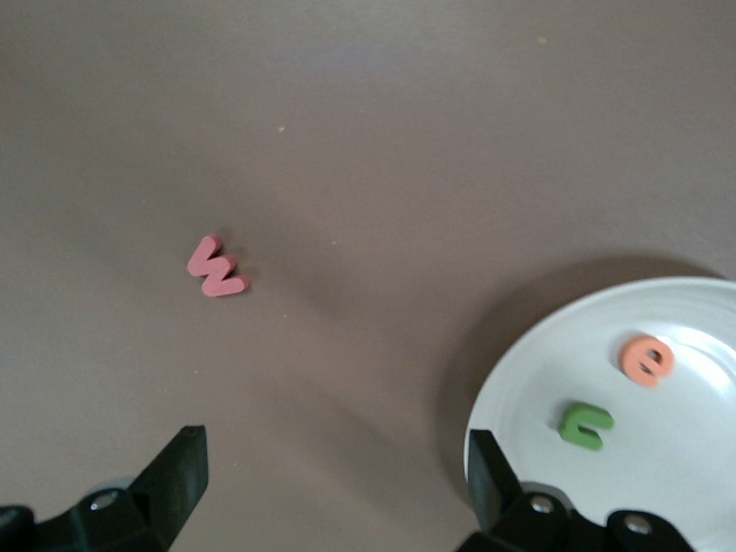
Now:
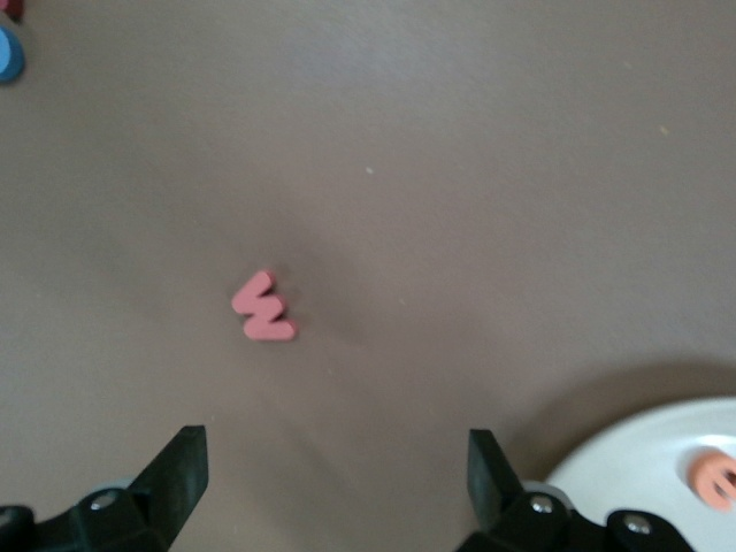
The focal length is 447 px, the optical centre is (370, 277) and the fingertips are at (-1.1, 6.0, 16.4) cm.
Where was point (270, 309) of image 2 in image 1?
[223, 268]
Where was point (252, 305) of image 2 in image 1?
[207, 267]
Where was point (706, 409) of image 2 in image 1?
[628, 294]
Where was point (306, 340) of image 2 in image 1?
[258, 291]
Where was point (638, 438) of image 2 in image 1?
[565, 330]
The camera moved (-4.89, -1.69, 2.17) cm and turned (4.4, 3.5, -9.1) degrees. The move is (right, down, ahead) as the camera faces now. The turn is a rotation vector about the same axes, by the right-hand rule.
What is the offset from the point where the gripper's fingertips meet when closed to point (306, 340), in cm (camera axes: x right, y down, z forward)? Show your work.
Same point in image 1: (258, 291)
Lens distortion: small
Without the rotation = (258, 291) rotated by (-4.4, -3.5, 9.1) degrees = (225, 305)
Disparity in x = 225 − 306 = -81 px
Pixels from centre = 225 − 370 = -145 px
Depth = (focal length × move right − pixels from centre × move ahead) / disparity = (447 × (-4.89) − (-145) × 2.17) / (-81) = (-2185.83 − (-314.65)) / (-81) = -1871.18 / (-81) = 23.1 cm
Right of the camera = (x − centre x) × depth / focal length = (306 − 370) × 23.1 / 447 = -3.3 cm
Down from the camera = (y − centre y) × depth / focal length = (340 − 277) × 23.1 / 447 = 3.3 cm
From the fingertips = (right, down, depth) − fingertips = (-3.3, 3.3, 23.1) − (-1.1, 6.0, 16.4) = (-2.2, -2.7, 6.7) cm
Between the fingers? no
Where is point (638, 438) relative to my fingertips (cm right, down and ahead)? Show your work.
Same point in image 1: (565, 330)
Lens distortion: small
Without the rotation = (565, 330) rotated by (-4.4, -3.5, 9.1) degrees = (523, 391)
Disparity in x = 523 − 638 = -115 px
Pixels from centre = 523 − 370 = 153 px
Depth = (focal length × move right − pixels from centre × move ahead) / disparity = (447 × (-4.89) − 153 × 2.17) / (-115) = (-2185.83 − 332.01) / (-115) = -2517.84 / (-115) = 21.9 cm
Right of the camera ≈ 13.3 cm
Down from the camera ≈ 8.0 cm
From the fingertips = (right, down, depth) − fingertips = (13.3, 8.0, 21.9) − (-1.1, 6.0, 16.4) = (14.4, 2.0, 5.5) cm
Between the fingers? no
